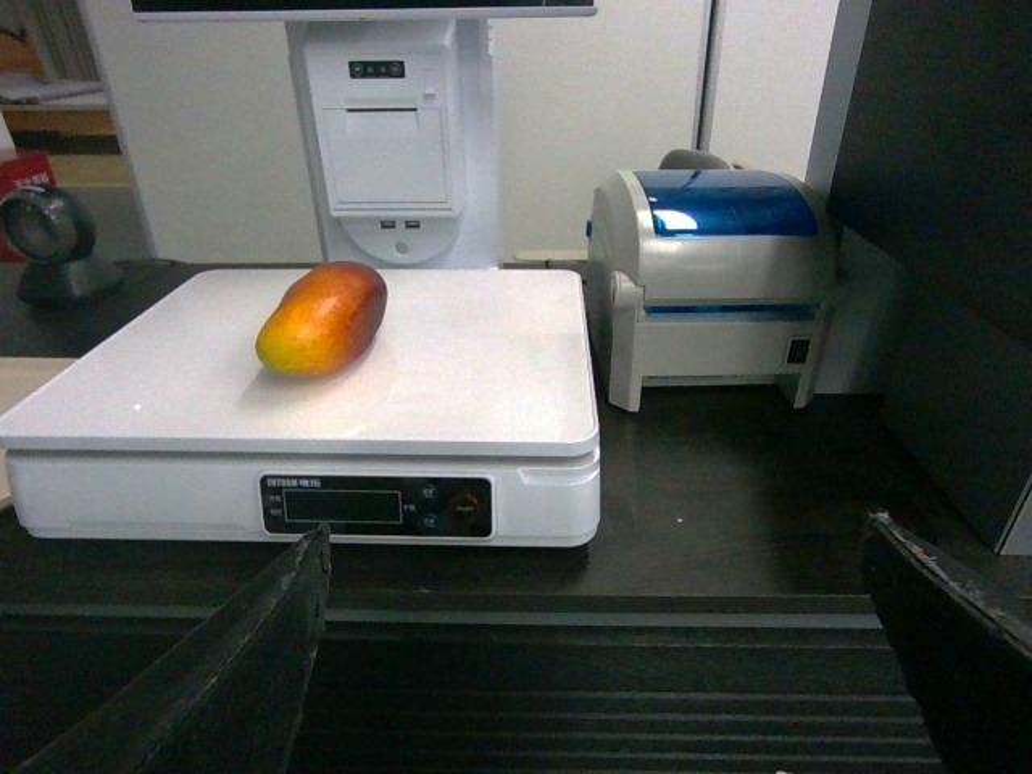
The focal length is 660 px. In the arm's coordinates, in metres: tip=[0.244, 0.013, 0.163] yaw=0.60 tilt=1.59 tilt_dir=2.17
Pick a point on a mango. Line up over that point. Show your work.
Mango: pixel (321, 320)
Spot straight below the gripper: below the picture
Gap right in the picture ≈ -0.138 m
Gap up in the picture ≈ 0.291 m
Picture right, in the arm's axes = (cos(yaw), sin(yaw)) = (cos(0.60), sin(0.60)) = (0.825, 0.565)
Picture up, in the arm's axes = (-sin(yaw), cos(yaw)) = (-0.565, 0.825)
Move = gap right * picture right + gap up * picture up = -0.138 * (0.825, 0.565) + 0.291 * (-0.565, 0.825) = (-0.278, 0.162) m
New position = tip + move = (0.244, 0.013) + (-0.278, 0.162) = (-0.034, 0.175) m
Length of the move = sqrt((-0.278)^2 + 0.162^2) = 0.322 m
Already lined up (within 0.02 m)? 0.322 >= 0.02, so no
